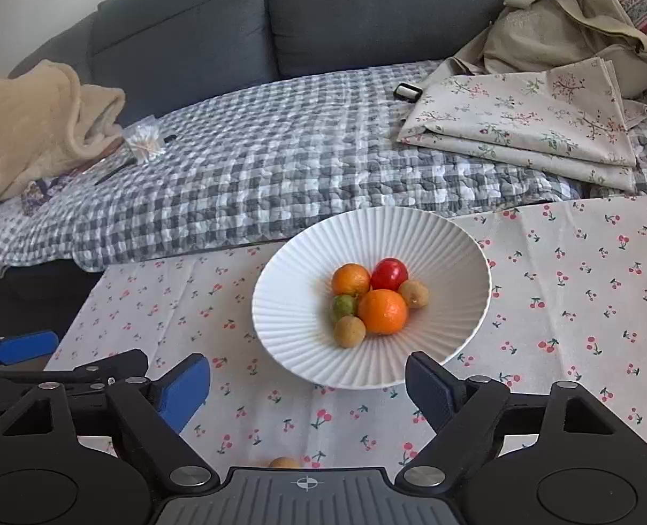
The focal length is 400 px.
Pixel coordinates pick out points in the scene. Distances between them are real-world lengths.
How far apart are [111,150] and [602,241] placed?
1.064 m

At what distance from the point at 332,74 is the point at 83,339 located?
71.7 centimetres

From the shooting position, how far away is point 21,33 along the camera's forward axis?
1.068 meters

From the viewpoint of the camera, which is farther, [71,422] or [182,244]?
[182,244]

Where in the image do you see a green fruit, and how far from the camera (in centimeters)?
(343, 307), 35.2 centimeters

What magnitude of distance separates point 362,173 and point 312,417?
293 millimetres

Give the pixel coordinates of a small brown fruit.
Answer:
[285, 463]

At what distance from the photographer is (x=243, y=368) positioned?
1.207 feet

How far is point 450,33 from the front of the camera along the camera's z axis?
70.4 cm

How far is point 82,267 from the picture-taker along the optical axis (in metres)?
0.596

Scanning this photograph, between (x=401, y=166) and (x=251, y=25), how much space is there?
0.660m

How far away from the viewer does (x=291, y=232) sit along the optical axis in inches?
19.07

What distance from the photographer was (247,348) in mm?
386

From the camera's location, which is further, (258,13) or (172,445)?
(258,13)

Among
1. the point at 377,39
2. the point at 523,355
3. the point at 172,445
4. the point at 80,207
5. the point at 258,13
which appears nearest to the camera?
the point at 172,445

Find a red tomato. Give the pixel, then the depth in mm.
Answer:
(389, 271), 359 mm

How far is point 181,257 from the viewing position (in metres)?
0.535

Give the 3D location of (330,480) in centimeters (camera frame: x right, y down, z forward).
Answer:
(0.1, 3.5, 5.7)

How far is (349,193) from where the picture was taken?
1.547ft

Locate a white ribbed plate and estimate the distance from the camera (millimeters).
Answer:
(302, 316), 367 millimeters

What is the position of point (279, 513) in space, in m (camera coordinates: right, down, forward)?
(-0.006, 0.036, 0.050)
